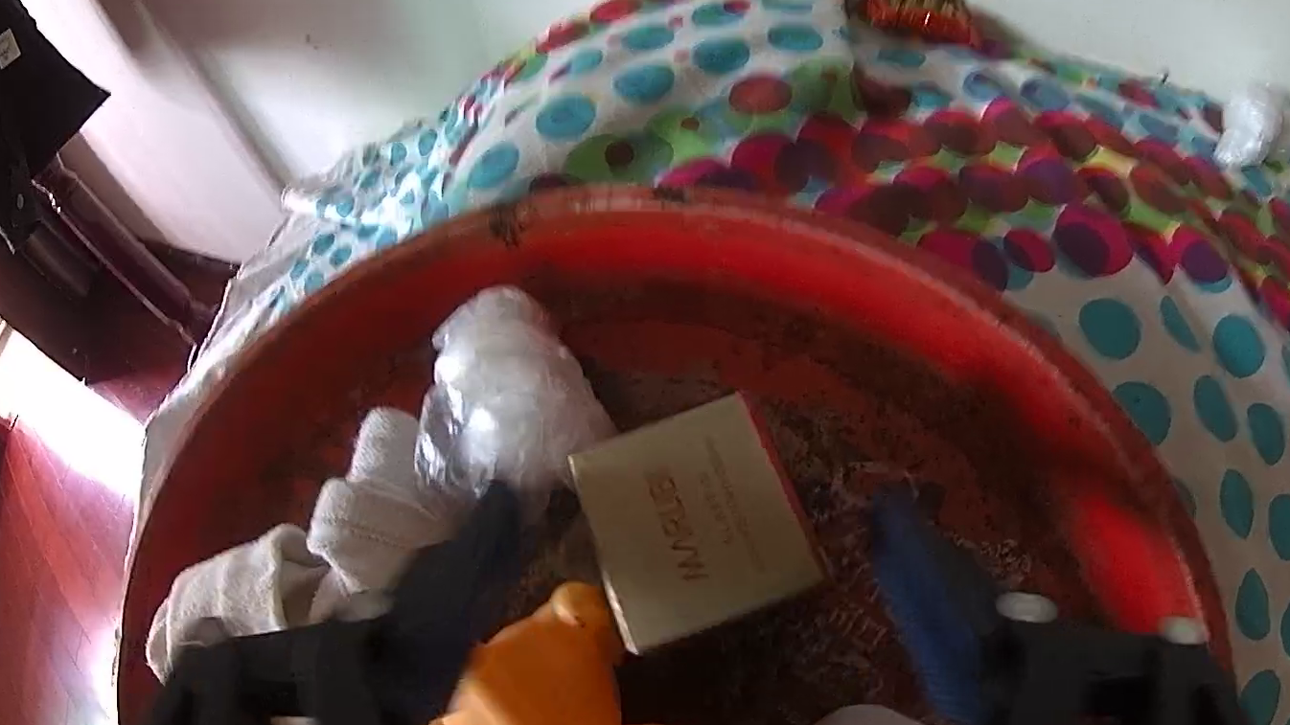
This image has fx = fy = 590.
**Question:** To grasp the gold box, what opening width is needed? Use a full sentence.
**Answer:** To grasp the gold box, the gripper must open about 1.6 inches.

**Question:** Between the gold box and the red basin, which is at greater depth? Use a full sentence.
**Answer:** When the gold box and the red basin are compared by camera distance, the farther is the red basin.

